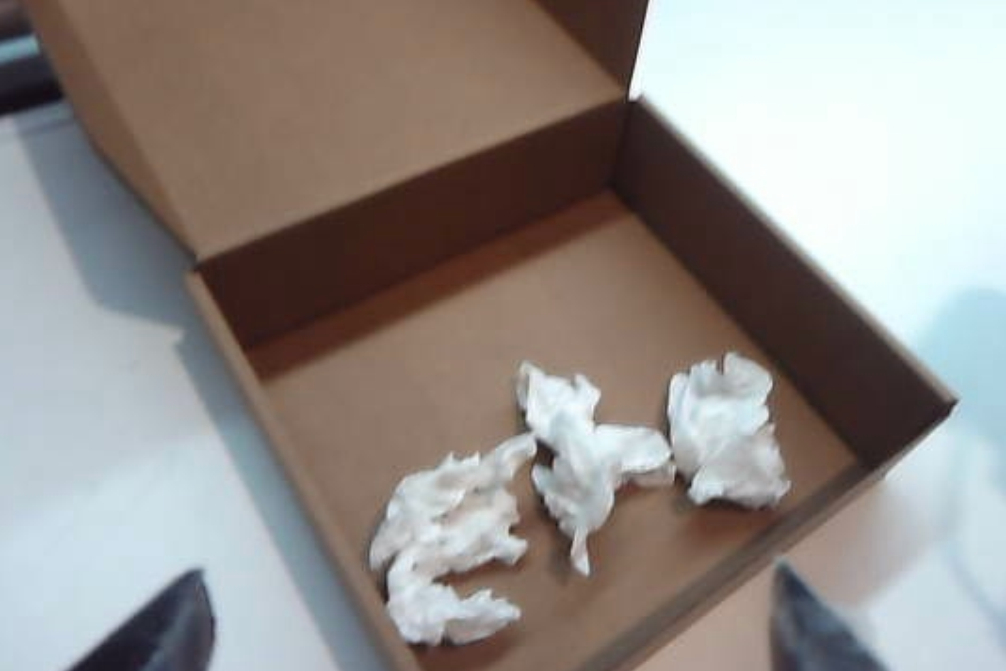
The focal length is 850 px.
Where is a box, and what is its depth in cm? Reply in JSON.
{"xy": [336, 27], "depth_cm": 38.1}
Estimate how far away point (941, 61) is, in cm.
52.2
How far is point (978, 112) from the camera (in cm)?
49.7
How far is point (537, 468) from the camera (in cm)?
32.6
